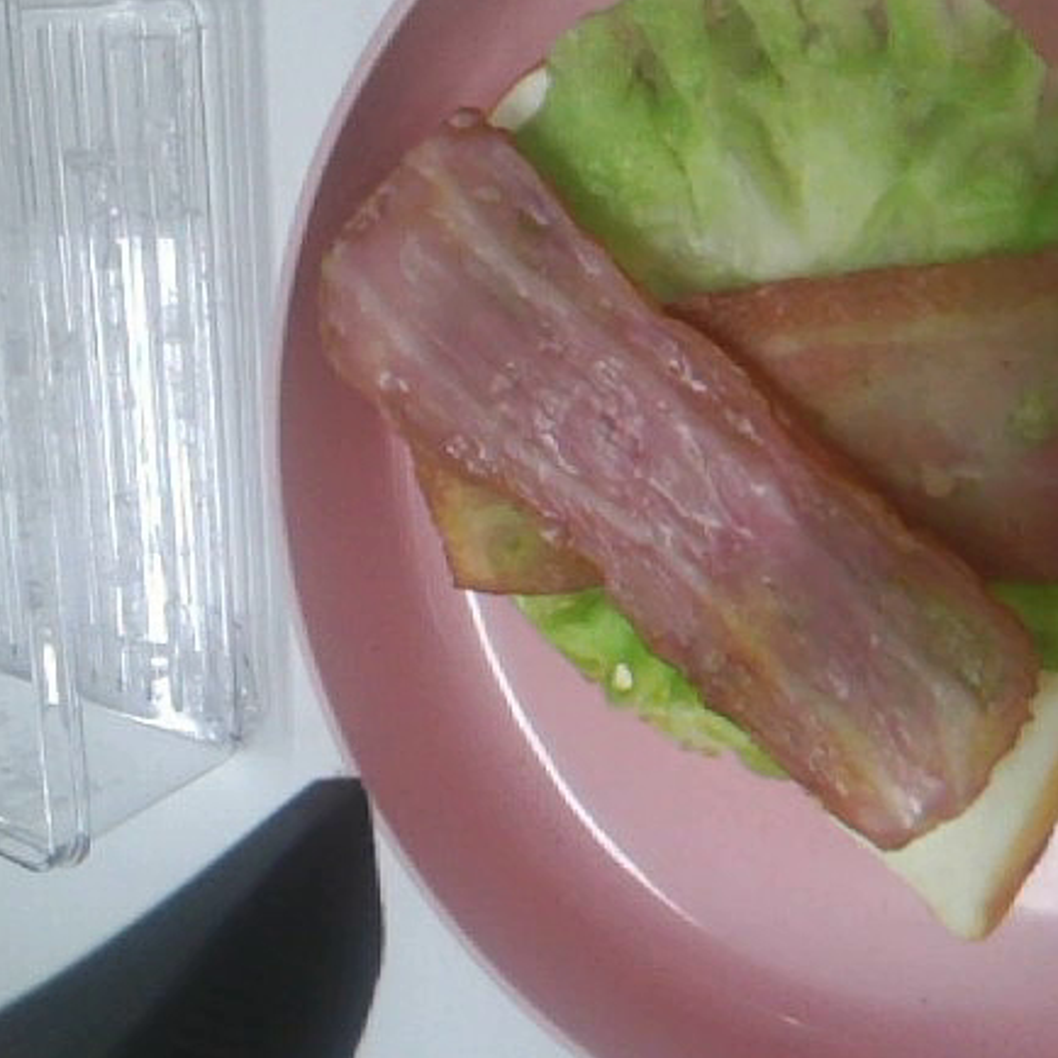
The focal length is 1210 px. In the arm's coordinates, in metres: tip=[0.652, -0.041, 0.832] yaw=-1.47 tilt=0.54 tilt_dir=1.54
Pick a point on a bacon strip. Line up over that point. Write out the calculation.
Bacon strip: at (844, 637)
Where the gripper would land: (907, 660)
Gap right in the picture ≈ -0.009 m
Gap up in the picture ≈ 0.002 m
Picture right, in the arm's axes = (cos(yaw), sin(yaw)) = (cos(-1.47), sin(-1.47)) = (0.101, -0.995)
Picture up, in the arm's axes = (-sin(yaw), cos(yaw)) = (0.995, 0.101)
Move = gap right * picture right + gap up * picture up = -0.009 * (0.101, -0.995) + 0.002 * (0.995, 0.101) = (0.001, 0.009) m
Goal = tip + move = (0.652, -0.041) + (0.001, 0.009) = (0.653, -0.032) m
Length of the move = sqrt(0.001^2 + 0.009^2) = 0.009 m
Lined up before moving (within 0.02 m)? 0.009 < 0.02, so yes
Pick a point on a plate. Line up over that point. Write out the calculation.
Plate: at (671, 905)
Where the gripper would land: (907, 660)
Gap right in the picture ≈ -0.051 m
Gap up in the picture ≈ -0.069 m
Picture right, in the arm's axes = (cos(yaw), sin(yaw)) = (cos(-1.47), sin(-1.47)) = (0.101, -0.995)
Picture up, in the arm's axes = (-sin(yaw), cos(yaw)) = (0.995, 0.101)
Move = gap right * picture right + gap up * picture up = -0.051 * (0.101, -0.995) + (-0.069) * (0.995, 0.101) = (-0.074, 0.044) m
Goal = tip + move = (0.652, -0.041) + (-0.074, 0.044) = (0.578, 0.003) m
Length of the move = sqrt((-0.074)^2 + 0.044^2) = 0.086 m
Lined up before moving (within 0.02 m)? 0.086 >= 0.02, so no
